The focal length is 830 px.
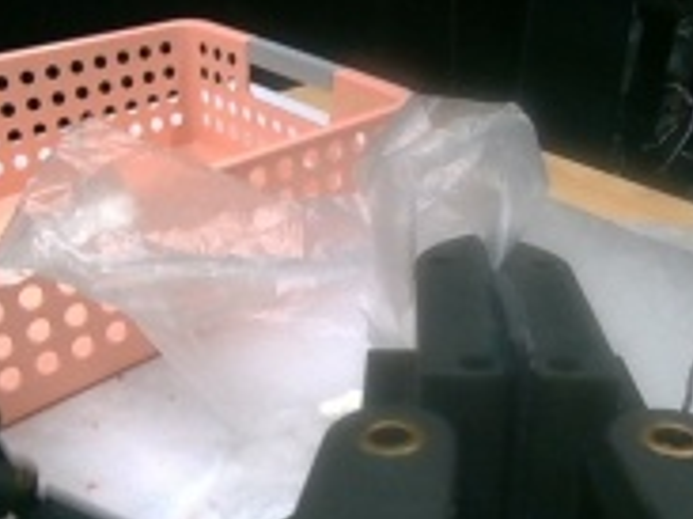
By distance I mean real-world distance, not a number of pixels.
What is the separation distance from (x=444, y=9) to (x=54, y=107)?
3.807ft

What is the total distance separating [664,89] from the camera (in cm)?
186.8

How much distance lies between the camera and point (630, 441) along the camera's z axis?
0.069 metres

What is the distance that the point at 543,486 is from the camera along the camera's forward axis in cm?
7.8

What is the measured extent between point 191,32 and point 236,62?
1.77 inches

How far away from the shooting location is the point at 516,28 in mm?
1532

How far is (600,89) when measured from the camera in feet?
5.739

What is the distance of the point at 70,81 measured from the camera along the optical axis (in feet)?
1.661

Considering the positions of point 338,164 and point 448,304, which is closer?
point 448,304

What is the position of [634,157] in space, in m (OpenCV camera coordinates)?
(0.687, -0.244, 1.917)

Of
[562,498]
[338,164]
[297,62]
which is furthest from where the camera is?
[297,62]

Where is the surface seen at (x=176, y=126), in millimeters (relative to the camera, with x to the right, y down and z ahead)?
(-112, -88, 562)

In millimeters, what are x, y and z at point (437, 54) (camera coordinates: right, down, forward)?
(177, -391, 1581)

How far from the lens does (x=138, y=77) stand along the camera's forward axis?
536 mm

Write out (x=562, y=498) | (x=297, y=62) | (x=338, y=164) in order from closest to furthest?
(x=562, y=498)
(x=338, y=164)
(x=297, y=62)

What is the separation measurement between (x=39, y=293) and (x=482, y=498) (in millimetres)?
267

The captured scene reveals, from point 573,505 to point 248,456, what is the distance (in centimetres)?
24.6

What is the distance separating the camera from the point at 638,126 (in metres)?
1.897

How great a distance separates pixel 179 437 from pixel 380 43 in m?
1.289

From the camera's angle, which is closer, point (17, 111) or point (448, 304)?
point (448, 304)

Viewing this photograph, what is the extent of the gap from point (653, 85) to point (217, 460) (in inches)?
71.42

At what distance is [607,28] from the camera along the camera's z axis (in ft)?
5.543
